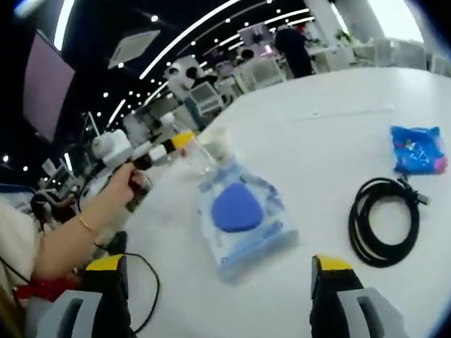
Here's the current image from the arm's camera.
[INFO] estimated width of the blue tissue pack seen at (247, 224): 0.13 metres
[INFO] the blue tissue pack seen at (247, 224) distance from viewpoint: 0.22 metres
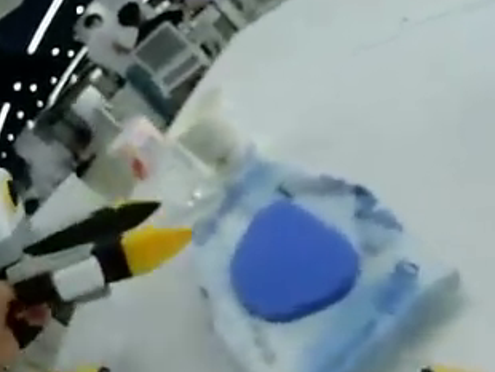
[INFO] the blue tissue pack seen at (310, 360) distance from viewpoint: 0.16 metres
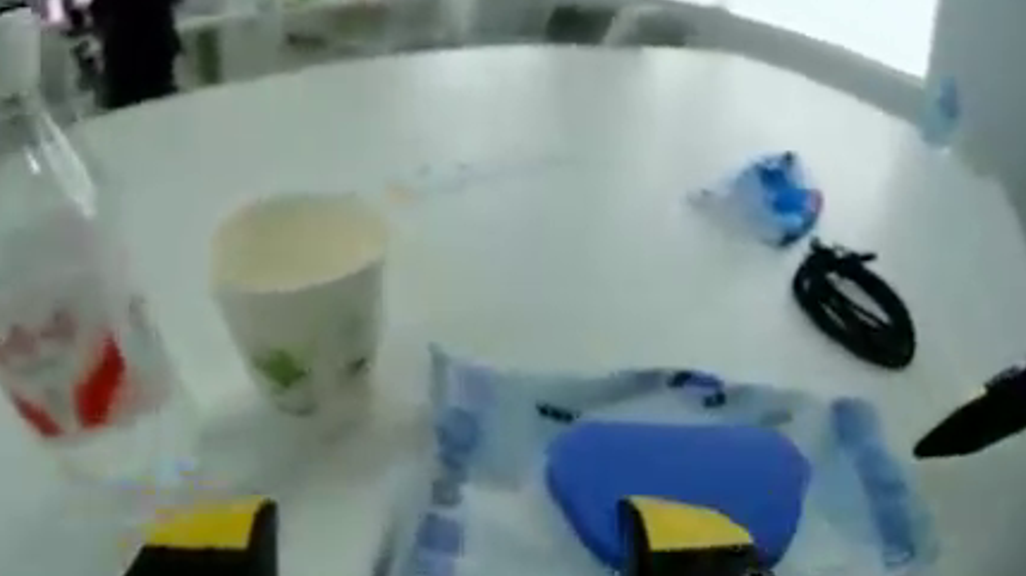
[INFO] the bottle seen at (32, 254) distance from viewpoint: 0.09 metres
